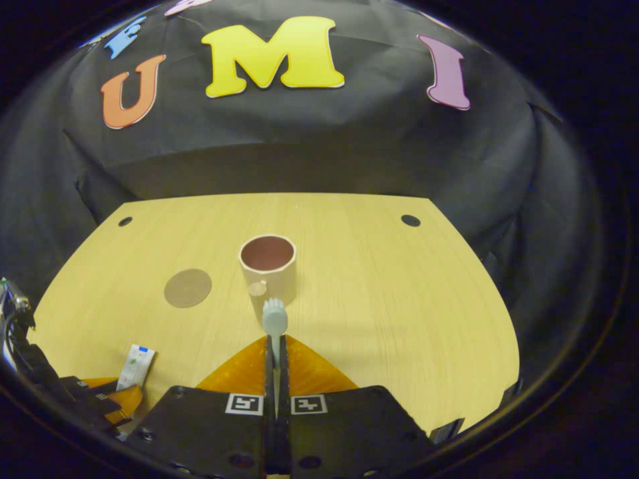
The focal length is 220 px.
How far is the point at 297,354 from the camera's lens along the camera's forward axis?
111 millimetres

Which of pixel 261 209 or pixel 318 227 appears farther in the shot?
pixel 261 209

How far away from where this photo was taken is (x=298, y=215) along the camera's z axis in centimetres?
51.8

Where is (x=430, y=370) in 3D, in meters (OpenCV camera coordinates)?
(0.176, 0.209, 0.223)

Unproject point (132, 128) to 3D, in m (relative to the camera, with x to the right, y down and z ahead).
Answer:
(-0.554, -0.415, 0.376)

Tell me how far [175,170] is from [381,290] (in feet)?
2.156

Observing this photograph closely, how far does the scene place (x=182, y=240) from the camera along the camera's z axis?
417mm

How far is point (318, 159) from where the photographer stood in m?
0.529

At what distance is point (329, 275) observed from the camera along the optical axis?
370mm

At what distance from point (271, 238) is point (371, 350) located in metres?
0.235

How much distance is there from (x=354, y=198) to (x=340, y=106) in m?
0.294

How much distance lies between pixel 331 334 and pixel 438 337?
178 mm

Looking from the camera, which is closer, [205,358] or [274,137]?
[205,358]

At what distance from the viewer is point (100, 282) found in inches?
10.86

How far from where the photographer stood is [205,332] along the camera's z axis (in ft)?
0.838

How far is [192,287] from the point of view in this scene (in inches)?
12.48

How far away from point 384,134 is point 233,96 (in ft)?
1.298

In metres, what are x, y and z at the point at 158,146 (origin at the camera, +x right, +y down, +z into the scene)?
(-0.457, -0.327, 0.441)

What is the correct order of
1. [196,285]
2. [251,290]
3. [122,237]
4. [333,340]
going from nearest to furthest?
[251,290]
[333,340]
[196,285]
[122,237]

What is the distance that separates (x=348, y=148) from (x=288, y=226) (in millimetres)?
279

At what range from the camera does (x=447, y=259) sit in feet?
1.354

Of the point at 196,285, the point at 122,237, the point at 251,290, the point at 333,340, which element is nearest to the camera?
the point at 251,290
